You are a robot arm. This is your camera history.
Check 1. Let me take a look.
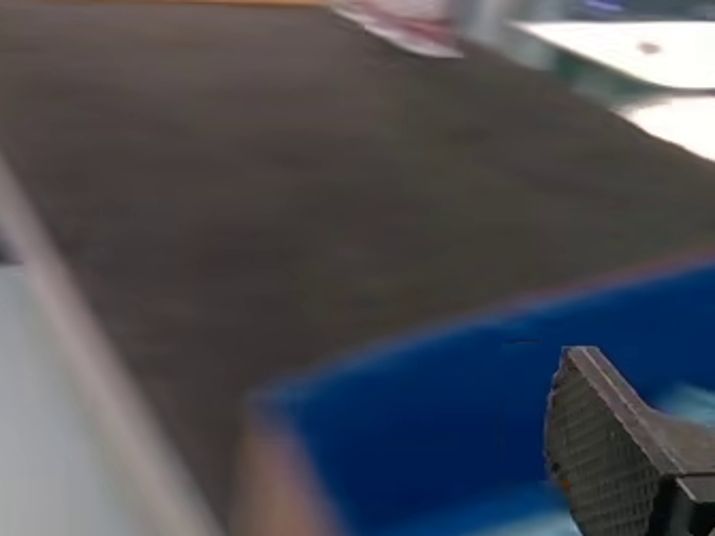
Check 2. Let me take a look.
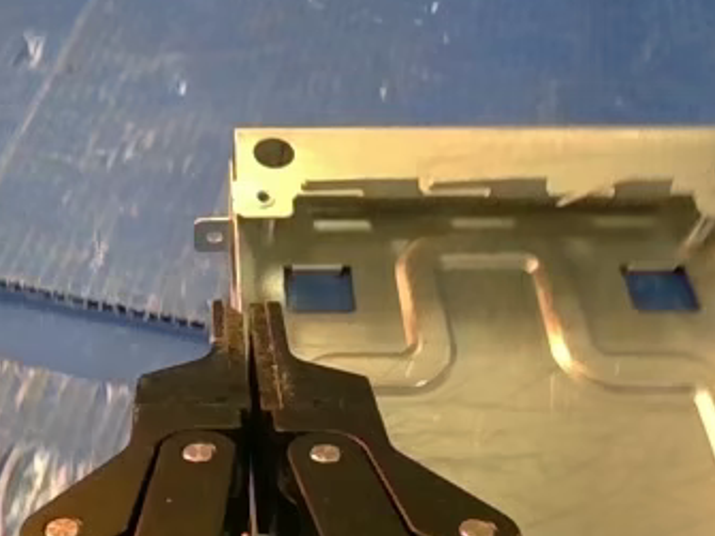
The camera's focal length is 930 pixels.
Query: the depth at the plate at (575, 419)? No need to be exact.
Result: 19 cm
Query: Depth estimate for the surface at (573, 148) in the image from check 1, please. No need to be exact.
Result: 88 cm
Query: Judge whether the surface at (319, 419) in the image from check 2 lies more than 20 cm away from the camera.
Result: no
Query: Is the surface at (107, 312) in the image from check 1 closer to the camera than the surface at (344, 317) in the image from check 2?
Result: no
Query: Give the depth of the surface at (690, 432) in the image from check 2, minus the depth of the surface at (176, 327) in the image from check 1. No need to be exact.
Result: -31 cm
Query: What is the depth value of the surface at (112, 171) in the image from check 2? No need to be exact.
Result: 24 cm
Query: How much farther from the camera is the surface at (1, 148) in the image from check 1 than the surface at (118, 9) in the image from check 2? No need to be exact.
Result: 39 cm
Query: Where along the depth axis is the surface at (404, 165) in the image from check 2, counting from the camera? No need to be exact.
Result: 20 cm
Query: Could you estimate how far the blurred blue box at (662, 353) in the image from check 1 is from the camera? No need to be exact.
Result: 40 cm
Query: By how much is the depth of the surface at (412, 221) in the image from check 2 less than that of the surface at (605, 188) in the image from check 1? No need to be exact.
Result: 60 cm
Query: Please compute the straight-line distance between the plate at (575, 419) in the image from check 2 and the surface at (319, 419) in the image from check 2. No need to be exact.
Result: 8 cm
